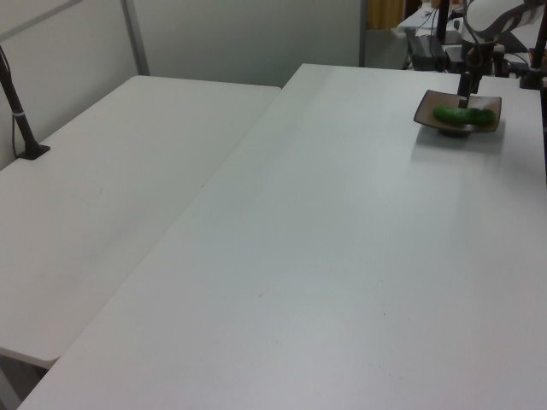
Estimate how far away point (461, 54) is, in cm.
130.3
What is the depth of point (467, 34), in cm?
125.4
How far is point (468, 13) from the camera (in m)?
1.12
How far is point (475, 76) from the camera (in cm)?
131.1
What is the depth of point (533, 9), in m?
1.12
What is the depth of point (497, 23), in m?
1.09
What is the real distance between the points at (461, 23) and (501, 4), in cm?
22.2
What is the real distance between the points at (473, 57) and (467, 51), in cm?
2.1
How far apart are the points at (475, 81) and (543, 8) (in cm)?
22.7
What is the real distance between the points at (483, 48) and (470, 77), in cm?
7.2
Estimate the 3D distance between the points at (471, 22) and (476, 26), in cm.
1.6
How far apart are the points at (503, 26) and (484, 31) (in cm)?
3.9
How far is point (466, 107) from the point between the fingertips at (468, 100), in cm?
4.8
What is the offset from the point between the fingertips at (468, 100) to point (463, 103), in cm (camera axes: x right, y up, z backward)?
-2.9, -1.7, 4.3
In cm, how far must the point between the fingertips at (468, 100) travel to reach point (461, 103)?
5.7
